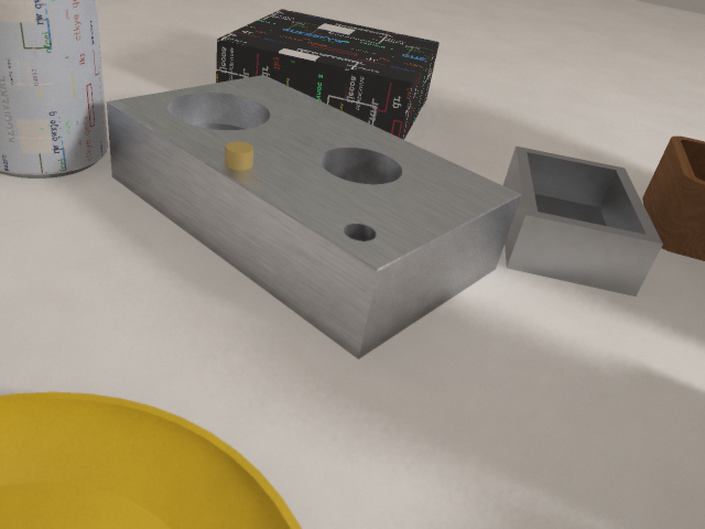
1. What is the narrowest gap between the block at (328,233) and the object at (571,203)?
about 0.006 m
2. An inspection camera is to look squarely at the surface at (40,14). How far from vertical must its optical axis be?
about 90°
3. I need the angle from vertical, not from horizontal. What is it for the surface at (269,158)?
about 90°
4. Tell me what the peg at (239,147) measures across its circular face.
about 0.011 m
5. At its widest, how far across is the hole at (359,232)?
about 0.012 m
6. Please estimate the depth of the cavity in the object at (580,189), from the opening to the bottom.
about 0.024 m
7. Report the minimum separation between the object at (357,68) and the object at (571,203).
about 0.071 m
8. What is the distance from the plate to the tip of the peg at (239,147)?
about 0.008 m
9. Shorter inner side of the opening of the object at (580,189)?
about 0.049 m
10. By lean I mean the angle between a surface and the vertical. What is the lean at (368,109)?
about 0°
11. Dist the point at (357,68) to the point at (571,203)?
about 0.150 m
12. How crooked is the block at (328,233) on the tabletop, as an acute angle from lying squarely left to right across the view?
about 42°
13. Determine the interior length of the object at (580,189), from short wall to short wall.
about 0.073 m
